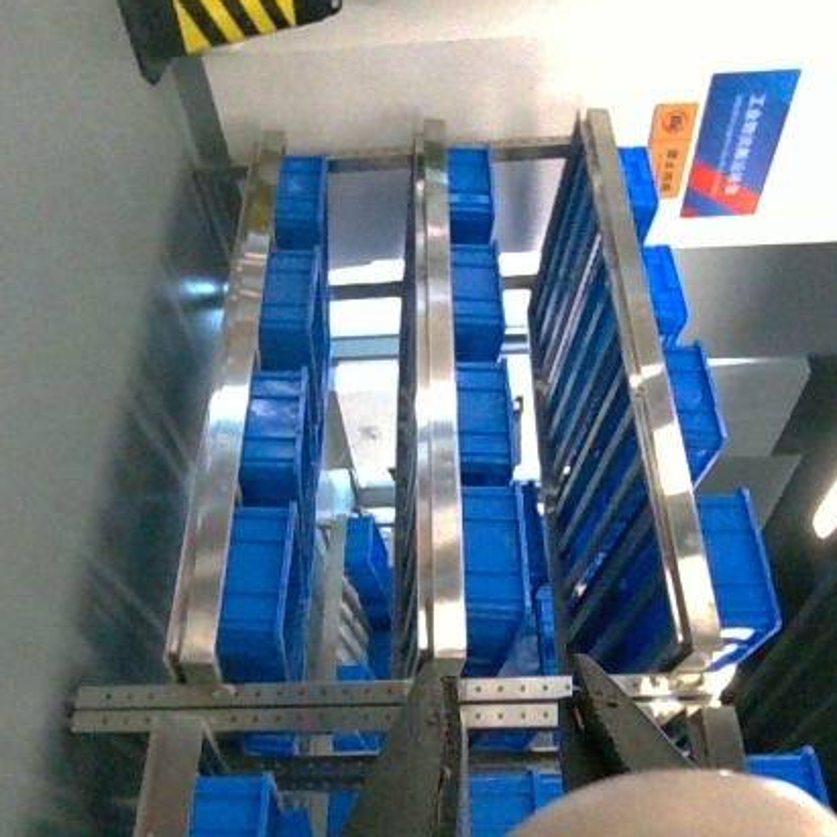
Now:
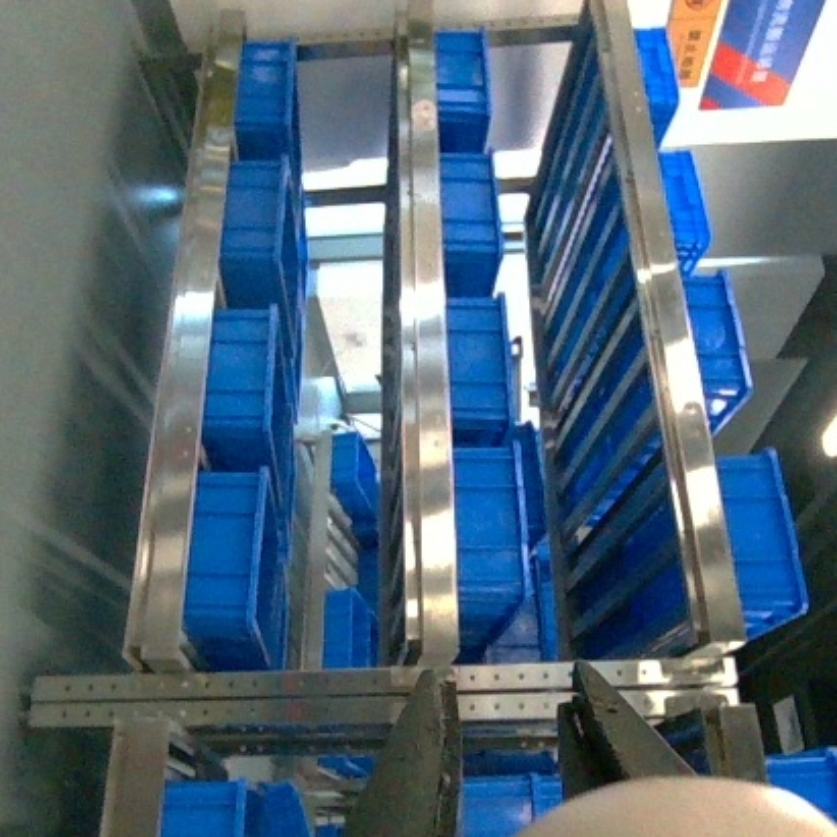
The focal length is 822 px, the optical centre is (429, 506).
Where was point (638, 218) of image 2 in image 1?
[623, 298]
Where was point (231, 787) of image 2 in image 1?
[258, 778]
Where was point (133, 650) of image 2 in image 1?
[172, 657]
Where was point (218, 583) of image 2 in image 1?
[250, 601]
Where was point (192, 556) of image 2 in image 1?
[228, 576]
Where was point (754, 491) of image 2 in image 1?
[730, 524]
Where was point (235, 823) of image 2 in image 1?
[260, 812]
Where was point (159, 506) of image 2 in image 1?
[201, 529]
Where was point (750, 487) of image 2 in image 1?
[726, 521]
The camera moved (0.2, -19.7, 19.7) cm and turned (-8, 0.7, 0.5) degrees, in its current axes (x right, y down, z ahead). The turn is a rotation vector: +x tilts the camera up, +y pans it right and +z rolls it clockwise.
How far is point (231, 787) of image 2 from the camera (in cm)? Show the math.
Match in image 1: (258, 778)
Lens distortion: small
Without the rotation = (258, 778) rotated by (8, -0.7, -0.5) degrees = (256, 657)
Parallax in y = 657 − 787 = -130 px
Pixels from centre = 657 − 506 = 151 px
Depth = (focal length × move down − pixels from centre × move ahead) ÷ parallax = (822 × (-19.7) − 151 × 19.7) ÷ (-130) = (-16193.4 − 2974.7) ÷ (-130) = -19168.1 ÷ (-130) = 147.4 cm
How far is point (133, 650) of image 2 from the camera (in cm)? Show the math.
Match in image 1: (172, 657)
Lens distortion: small
Without the rotation = (172, 657) rotated by (8, -0.7, -0.5) degrees = (166, 543)
Parallax in y = 543 − 650 = -107 px
Pixels from centre = 543 − 506 = 37 px
Depth = (focal length × move down − pixels from centre × move ahead) ÷ parallax = (822 × (-19.7) − 37 × 19.7) ÷ (-107) = (-16193.4 − 728.9) ÷ (-107) = -16922.3 ÷ (-107) = 158.2 cm
